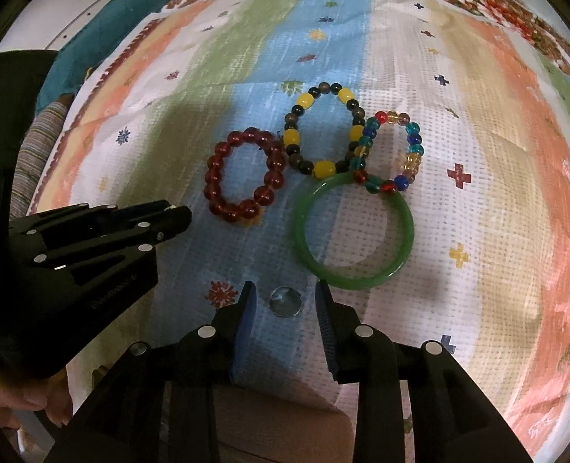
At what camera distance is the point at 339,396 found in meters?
0.111

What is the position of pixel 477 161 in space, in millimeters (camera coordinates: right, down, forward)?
(144, -53, 124)

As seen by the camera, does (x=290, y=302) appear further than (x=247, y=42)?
No

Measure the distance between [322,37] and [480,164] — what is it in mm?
215

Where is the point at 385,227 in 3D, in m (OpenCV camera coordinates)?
(0.061, -0.002, 0.132)

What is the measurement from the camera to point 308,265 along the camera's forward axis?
135 millimetres

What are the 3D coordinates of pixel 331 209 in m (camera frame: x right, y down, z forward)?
(0.029, -0.014, 0.143)

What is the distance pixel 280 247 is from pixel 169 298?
9.0 centimetres

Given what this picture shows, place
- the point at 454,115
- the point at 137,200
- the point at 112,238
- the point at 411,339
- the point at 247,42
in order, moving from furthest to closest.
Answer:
1. the point at 247,42
2. the point at 137,200
3. the point at 454,115
4. the point at 411,339
5. the point at 112,238

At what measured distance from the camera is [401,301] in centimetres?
11.7

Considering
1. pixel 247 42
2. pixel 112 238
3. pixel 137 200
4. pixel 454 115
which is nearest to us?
pixel 112 238

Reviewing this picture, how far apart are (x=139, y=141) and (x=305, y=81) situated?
0.594 ft

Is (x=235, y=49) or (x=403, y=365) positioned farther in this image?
(x=235, y=49)

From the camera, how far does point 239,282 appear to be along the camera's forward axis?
0.144m

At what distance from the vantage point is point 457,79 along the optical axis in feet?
0.477

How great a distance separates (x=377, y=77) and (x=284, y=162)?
0.396 feet

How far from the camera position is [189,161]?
0.589 feet

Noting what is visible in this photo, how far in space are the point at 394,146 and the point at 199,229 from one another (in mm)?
150

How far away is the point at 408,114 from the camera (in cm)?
14.4

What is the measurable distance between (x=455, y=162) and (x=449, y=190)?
0.025m

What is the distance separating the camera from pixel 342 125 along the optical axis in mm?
156

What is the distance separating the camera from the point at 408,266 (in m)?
0.122

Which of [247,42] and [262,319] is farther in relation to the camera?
[247,42]
